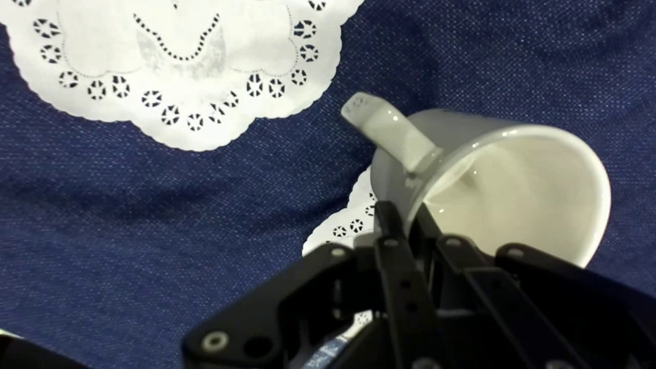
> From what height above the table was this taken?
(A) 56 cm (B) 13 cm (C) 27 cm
C
